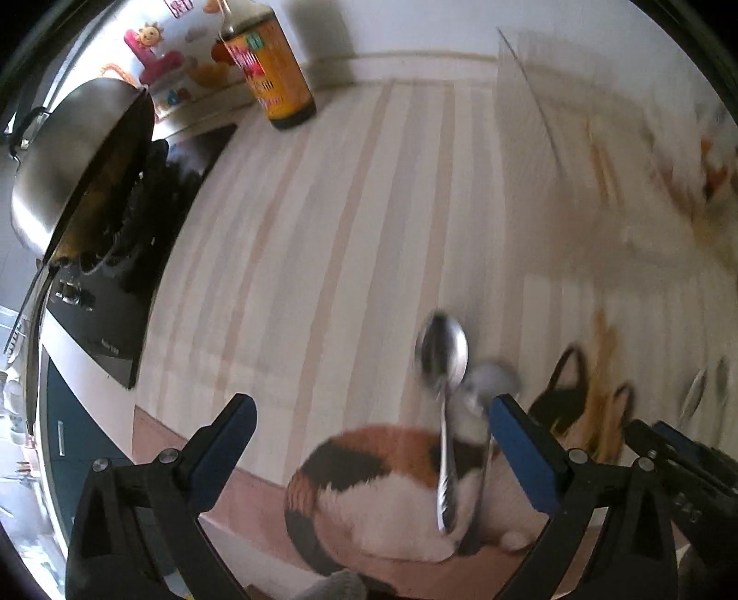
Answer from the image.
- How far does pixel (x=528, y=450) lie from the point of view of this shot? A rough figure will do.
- ~7 cm.
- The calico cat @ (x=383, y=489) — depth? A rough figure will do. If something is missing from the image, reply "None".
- ~18 cm.
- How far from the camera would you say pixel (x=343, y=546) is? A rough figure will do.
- ~17 cm.
